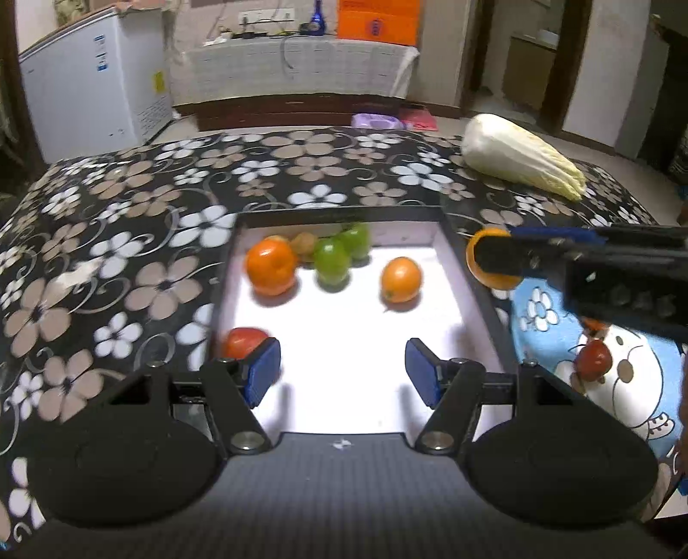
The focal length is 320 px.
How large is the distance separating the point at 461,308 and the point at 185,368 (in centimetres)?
20.2

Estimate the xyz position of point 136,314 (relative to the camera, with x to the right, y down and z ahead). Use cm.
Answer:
(-16.7, 3.6, 21.8)

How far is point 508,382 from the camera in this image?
8.7 cm

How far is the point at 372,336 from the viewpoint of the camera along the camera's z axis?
21.7cm

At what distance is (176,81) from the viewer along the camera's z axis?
1.62 metres

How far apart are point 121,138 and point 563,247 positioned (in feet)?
6.23

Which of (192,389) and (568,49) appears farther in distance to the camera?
(568,49)

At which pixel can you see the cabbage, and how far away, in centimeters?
(516, 156), 35.6 centimeters

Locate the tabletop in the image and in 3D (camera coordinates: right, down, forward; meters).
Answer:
(128, 240), at (-0.222, -0.031, 0.278)

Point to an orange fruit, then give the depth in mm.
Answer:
(271,271), 217 mm

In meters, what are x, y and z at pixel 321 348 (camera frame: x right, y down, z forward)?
(-0.015, 0.052, 0.210)

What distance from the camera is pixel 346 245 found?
0.816 ft

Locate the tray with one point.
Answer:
[473, 275]

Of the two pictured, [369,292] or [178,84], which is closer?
[369,292]

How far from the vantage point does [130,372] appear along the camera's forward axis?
18.4 centimetres

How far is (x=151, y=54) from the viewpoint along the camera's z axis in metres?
1.28

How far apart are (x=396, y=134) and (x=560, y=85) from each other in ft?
8.23

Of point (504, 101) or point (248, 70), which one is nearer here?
point (248, 70)

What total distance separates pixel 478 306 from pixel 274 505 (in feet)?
0.63

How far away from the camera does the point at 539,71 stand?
2.13 m

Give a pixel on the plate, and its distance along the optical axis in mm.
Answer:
(542, 323), 223 mm

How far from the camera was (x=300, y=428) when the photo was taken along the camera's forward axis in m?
0.17
